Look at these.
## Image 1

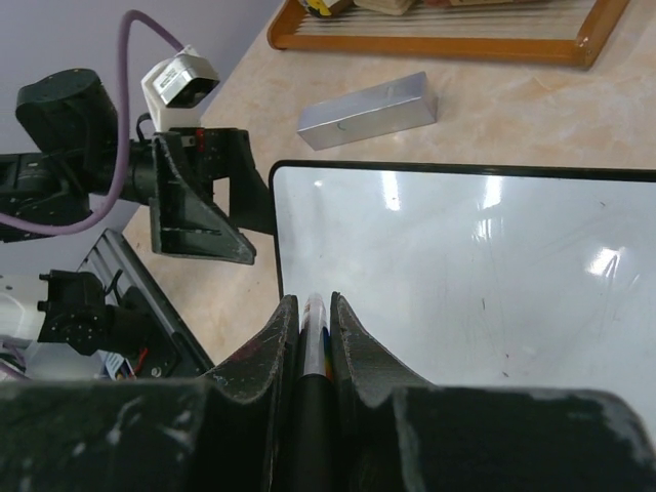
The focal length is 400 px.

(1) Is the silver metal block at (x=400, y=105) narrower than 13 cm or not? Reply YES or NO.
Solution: YES
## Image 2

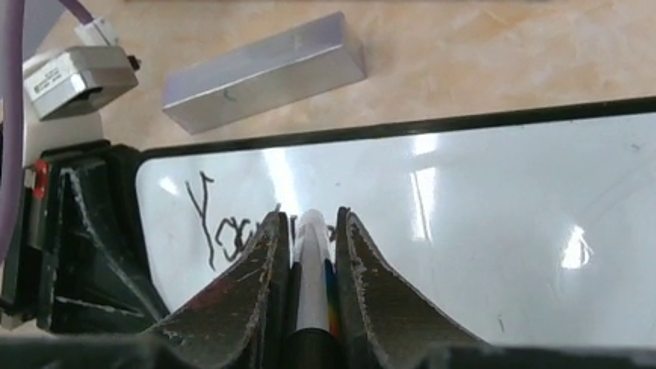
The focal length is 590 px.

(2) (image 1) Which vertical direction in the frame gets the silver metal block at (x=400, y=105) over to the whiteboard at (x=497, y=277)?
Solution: down
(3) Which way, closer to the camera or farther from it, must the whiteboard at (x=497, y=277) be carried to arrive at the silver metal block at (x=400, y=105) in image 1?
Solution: farther
